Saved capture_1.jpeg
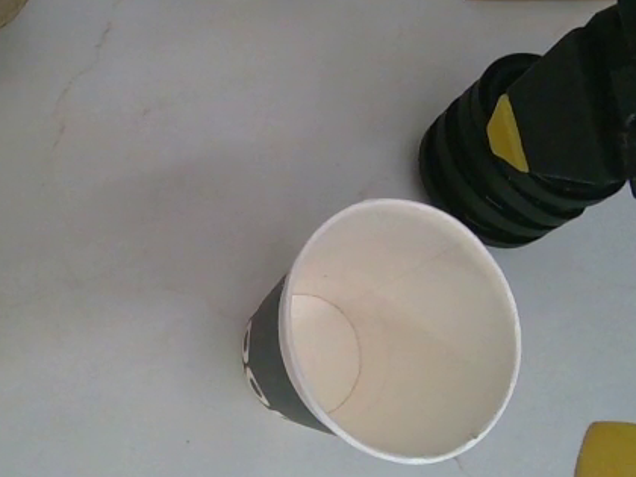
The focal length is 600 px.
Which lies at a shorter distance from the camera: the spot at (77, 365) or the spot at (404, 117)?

spot at (77, 365)

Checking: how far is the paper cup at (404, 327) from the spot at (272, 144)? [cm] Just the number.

12.5

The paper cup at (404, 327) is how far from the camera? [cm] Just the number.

26.9

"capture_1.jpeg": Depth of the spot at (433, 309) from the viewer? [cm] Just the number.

24.7

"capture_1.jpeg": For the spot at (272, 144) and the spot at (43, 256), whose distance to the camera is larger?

spot at (272, 144)

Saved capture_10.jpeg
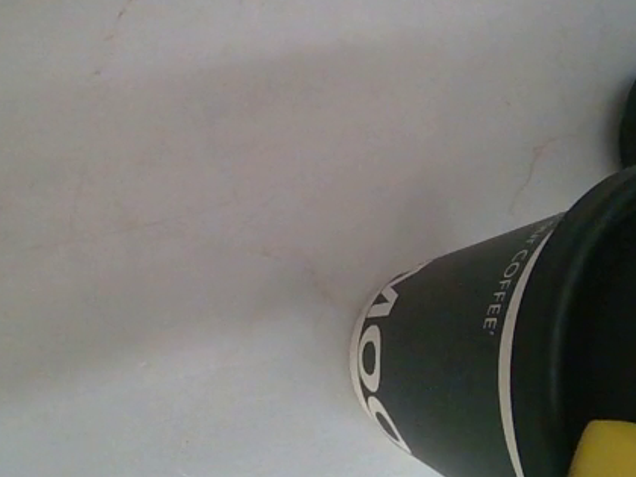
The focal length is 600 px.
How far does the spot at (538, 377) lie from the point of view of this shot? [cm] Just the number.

10.2

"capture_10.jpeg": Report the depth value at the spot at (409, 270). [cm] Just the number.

21.4

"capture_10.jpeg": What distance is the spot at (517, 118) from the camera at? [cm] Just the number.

24.1

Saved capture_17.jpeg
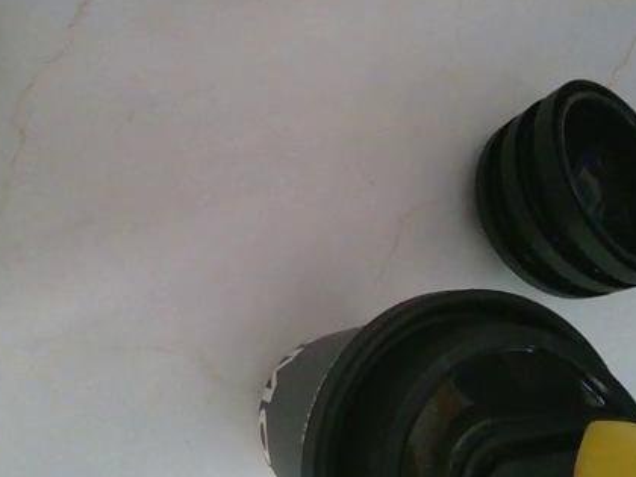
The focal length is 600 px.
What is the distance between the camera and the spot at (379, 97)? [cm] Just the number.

27.8

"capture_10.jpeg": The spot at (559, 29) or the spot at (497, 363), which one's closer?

spot at (497, 363)

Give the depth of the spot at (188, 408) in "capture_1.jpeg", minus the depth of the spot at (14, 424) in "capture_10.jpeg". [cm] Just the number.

10.8

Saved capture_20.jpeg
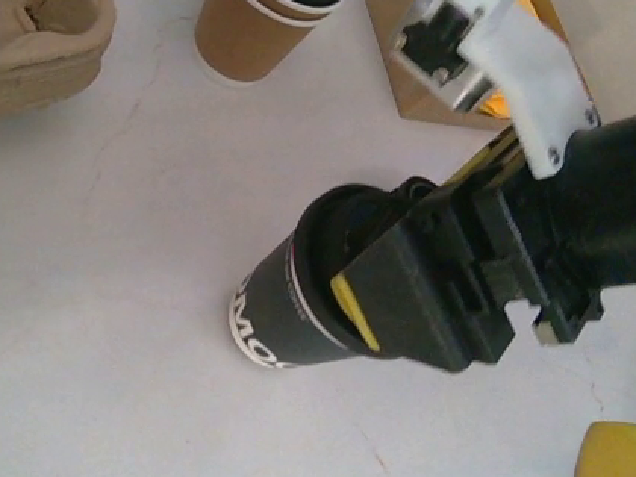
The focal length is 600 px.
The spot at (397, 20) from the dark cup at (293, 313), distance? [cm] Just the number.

35.6

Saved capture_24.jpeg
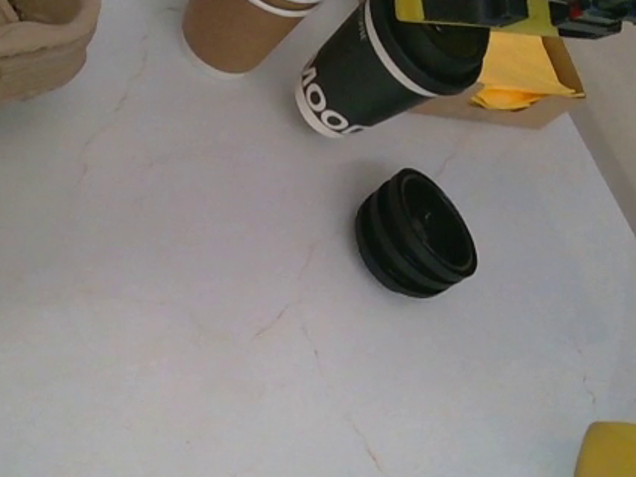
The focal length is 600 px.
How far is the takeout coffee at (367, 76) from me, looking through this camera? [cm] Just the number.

37.7

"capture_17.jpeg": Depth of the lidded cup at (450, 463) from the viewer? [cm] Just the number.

12.8

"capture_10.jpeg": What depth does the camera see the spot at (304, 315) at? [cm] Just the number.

19.8

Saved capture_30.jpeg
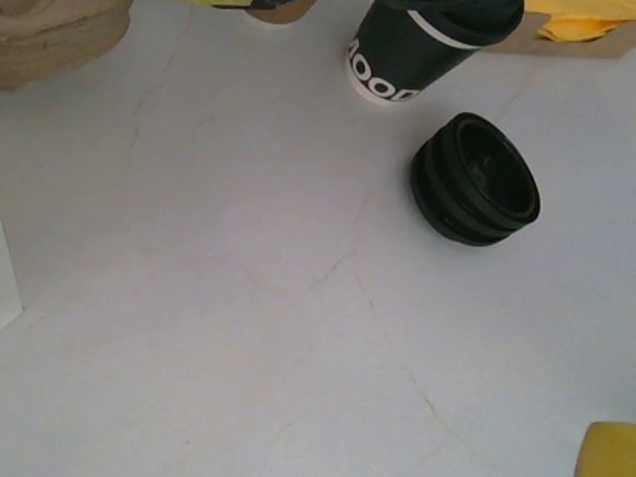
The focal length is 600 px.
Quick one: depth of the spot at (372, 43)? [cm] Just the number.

41.3

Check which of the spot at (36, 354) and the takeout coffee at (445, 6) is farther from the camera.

takeout coffee at (445, 6)

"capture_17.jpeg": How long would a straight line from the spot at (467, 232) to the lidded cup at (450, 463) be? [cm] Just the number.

16.8

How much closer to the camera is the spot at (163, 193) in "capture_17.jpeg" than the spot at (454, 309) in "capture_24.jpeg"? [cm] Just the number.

24.3

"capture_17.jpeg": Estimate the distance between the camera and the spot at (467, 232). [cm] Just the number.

28.3

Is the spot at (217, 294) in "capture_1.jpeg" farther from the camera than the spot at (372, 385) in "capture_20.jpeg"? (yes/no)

no

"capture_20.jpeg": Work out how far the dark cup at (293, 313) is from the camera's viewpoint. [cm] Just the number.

28.7

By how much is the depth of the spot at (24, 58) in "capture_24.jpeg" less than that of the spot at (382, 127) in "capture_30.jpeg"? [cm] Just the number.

17.6

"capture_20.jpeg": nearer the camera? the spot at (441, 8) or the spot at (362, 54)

spot at (441, 8)

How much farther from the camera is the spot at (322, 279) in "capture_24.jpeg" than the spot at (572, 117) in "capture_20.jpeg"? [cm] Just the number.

20.0

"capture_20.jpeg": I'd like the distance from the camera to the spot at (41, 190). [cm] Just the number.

34.3

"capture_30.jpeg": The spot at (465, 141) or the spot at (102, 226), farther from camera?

spot at (465, 141)

